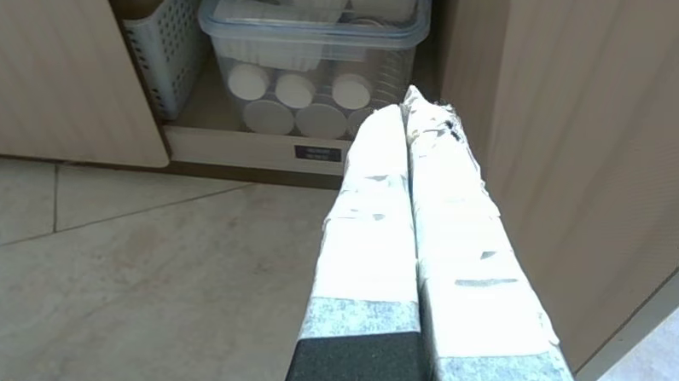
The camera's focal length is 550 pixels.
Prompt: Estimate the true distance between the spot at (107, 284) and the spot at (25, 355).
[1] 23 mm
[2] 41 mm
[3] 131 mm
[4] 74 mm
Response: 3

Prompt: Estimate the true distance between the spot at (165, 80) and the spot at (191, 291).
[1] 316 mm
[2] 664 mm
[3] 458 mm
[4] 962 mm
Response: 1

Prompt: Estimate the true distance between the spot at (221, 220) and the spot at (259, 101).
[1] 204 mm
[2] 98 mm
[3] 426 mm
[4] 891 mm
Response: 1

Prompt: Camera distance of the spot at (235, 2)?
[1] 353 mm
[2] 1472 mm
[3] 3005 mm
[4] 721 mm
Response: 4

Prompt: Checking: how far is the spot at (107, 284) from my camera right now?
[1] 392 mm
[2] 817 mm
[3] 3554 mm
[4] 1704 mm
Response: 2

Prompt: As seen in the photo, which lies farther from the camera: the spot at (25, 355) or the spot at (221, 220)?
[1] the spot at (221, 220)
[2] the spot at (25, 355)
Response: 1

